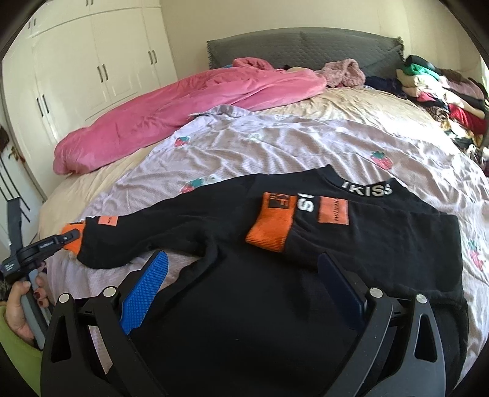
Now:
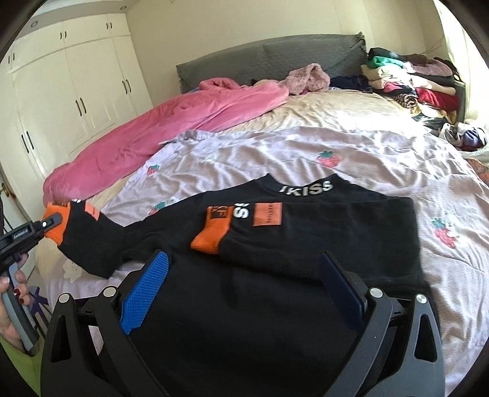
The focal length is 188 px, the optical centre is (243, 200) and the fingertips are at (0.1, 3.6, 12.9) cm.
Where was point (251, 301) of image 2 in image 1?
[322, 310]
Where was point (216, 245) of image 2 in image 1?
[282, 242]
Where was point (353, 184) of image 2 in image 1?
[411, 192]
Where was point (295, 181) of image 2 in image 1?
[353, 178]
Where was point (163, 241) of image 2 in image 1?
[206, 229]
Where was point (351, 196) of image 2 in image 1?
[408, 205]
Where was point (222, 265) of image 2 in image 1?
[284, 265]
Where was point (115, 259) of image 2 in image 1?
[139, 245]
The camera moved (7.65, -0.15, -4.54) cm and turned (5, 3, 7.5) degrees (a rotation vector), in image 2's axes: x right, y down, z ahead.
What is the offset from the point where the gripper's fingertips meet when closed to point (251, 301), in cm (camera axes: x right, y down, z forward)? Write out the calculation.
Match in image 1: (322, 310)
Lens distortion: too large to triangulate
Depth by eye ≈ 18.9 cm
Right of the camera ≈ 0.9 cm
Down from the camera ≈ 11.3 cm
Offset = (right, down, depth) - fingertips = (0.9, 11.3, 18.9) - (0.1, 3.6, 12.9) = (0.8, 7.7, 6.0) cm
Would closing now pinch that exact spot? no
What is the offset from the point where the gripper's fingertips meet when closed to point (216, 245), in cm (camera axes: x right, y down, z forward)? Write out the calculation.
Match in image 1: (282, 242)
Lens distortion: small
Corrected for the turn = (282, 242) rotated by (-5, -3, -7.5) degrees = (279, 254)
Parallax in x = 279 - 216 = 63 px
Pixels from centre = 279 - 243 = 36 px
Depth = (focal length * move right - pixels from centre * move ahead) / parallax = (188 * 7.65 - 36 * (-4.54)) / 63 = (1438.2 - (-163.44)) / 63 = 1601.64 / 63 = 25.4 cm
Right of the camera ≈ -3.7 cm
Down from the camera ≈ 6.3 cm
Offset = (right, down, depth) - fingertips = (-3.7, 6.3, 25.4) - (0.1, 3.6, 12.9) = (-3.8, 2.7, 12.5) cm
Would closing now pinch that exact spot? no
